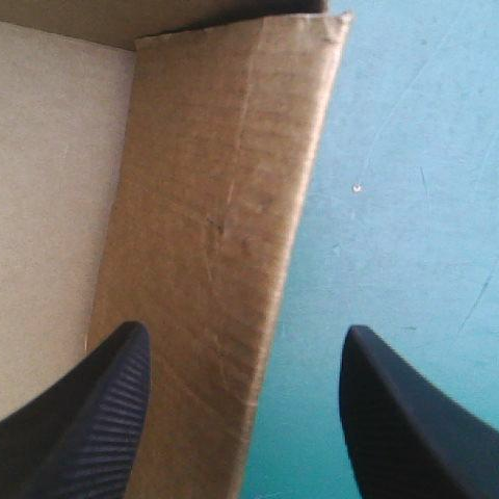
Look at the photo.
forward reach from the jaw tips to the box seen at (64,222):
9.7 centimetres
the box seen at (64,222) lateral offset from jaws:
7.4 centimetres to the left
